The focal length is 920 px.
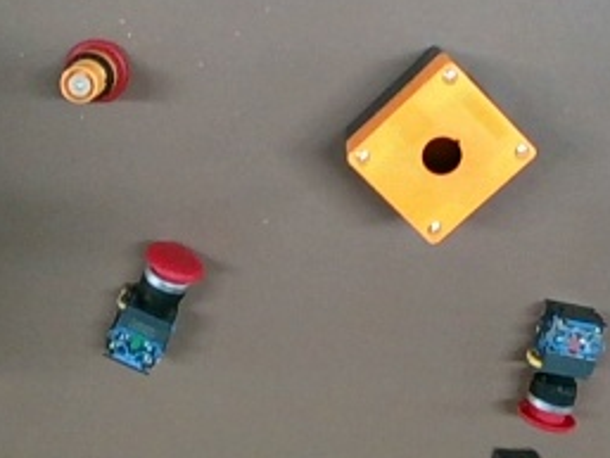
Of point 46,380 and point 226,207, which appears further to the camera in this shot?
point 46,380

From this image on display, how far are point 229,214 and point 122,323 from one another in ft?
0.312

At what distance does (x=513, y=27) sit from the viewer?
53.9 centimetres

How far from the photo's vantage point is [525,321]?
0.605 meters

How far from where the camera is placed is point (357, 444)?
63.8 cm

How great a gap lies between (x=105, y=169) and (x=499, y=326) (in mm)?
272

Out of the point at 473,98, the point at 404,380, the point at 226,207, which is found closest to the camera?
the point at 473,98

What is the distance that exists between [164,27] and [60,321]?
208 mm

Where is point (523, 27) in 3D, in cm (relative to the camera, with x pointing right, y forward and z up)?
(12.9, 53.9, 12.0)

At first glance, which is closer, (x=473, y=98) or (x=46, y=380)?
(x=473, y=98)

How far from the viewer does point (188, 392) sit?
2.053ft

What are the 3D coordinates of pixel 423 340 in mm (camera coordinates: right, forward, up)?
(78, 610, -72)

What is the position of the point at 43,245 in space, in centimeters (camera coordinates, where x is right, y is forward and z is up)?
(-16.8, 59.1, -1.0)

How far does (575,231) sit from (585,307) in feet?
0.167

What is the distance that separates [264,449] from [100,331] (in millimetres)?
139

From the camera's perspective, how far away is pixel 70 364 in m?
0.620

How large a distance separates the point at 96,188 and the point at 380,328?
0.670ft

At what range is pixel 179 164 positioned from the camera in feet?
1.875

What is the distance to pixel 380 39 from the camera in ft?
1.780

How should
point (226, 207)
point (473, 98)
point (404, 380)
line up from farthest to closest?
point (404, 380)
point (226, 207)
point (473, 98)

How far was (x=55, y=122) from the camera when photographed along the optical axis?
0.563 m

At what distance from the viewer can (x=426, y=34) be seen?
54.2cm
